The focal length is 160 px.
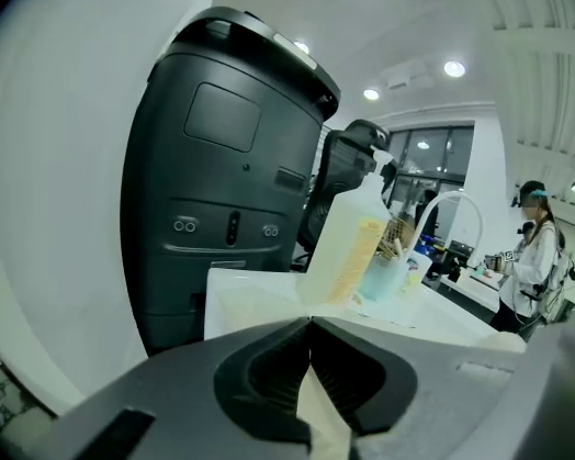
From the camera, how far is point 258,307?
0.248m

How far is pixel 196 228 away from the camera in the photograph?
36.1 centimetres

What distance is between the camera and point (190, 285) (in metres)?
0.387

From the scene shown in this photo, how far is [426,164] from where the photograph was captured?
12.568 feet

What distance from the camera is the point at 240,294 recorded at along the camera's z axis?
26.0cm

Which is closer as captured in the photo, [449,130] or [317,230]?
[317,230]

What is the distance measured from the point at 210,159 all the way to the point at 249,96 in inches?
6.75

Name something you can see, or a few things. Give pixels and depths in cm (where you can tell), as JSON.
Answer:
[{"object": "person", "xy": [533, 258]}, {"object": "tall black bin", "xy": [224, 170], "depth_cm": 35.4}]

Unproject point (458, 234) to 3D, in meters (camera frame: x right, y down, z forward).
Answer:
(4.013, 0.087, 2.717)

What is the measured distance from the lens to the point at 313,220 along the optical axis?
91.1 centimetres

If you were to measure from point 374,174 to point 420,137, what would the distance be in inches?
248.74

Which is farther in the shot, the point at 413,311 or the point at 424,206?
the point at 424,206

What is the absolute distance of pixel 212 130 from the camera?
0.310m

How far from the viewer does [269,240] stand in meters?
0.492

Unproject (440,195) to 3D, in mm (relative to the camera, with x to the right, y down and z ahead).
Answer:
(390, -92, 316)

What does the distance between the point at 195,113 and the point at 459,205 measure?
5017 millimetres

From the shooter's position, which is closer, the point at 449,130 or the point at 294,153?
the point at 294,153

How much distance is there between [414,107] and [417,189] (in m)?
2.660
